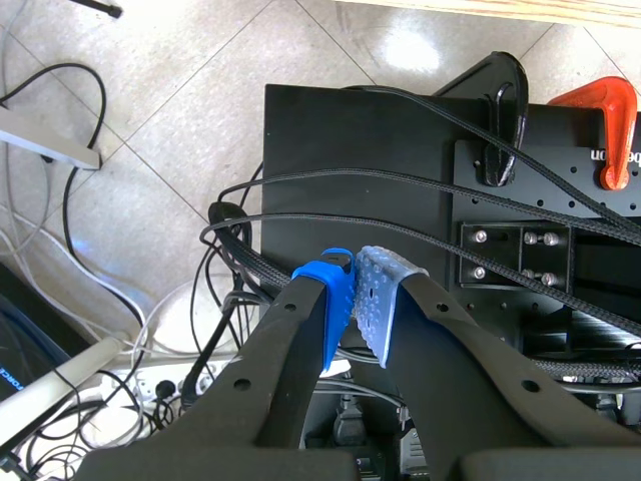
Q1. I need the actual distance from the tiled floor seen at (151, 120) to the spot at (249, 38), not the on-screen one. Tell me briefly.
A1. 26.7 centimeters or so.

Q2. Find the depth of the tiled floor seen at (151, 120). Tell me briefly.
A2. Roughly 80.7 centimeters.

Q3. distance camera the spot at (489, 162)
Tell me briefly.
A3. 32.5 centimeters.

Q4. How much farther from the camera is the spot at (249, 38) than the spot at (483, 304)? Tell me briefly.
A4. About 48.0 centimeters further away.

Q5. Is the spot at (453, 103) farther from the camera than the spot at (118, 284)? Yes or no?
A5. No

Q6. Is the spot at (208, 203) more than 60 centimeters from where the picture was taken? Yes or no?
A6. Yes

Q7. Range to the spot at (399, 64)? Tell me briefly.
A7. Estimated at 85.7 centimeters.

